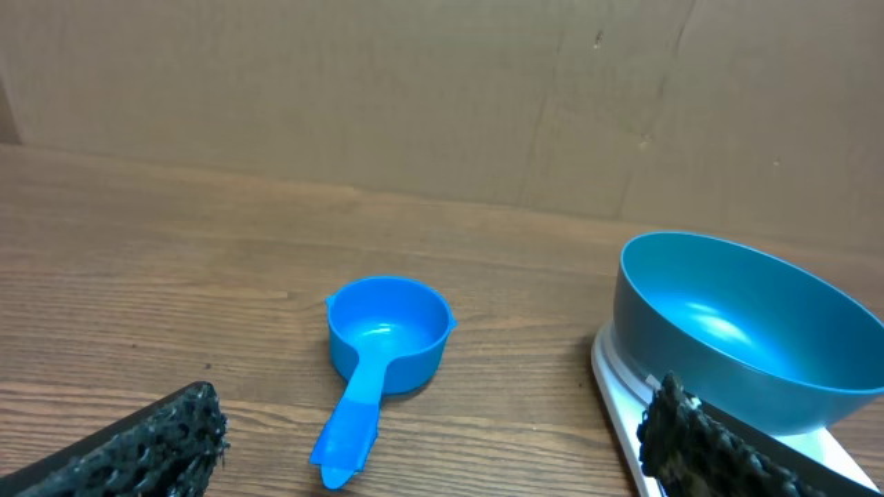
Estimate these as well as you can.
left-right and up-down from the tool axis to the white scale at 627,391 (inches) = right 5.1, then down 6.1
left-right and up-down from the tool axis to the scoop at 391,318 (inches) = left 1.6, then down 5.4
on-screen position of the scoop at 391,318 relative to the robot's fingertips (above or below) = above
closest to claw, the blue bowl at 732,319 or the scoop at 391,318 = scoop
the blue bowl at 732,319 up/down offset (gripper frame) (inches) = down 5.6
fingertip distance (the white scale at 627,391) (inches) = 10.4
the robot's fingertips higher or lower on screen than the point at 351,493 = higher
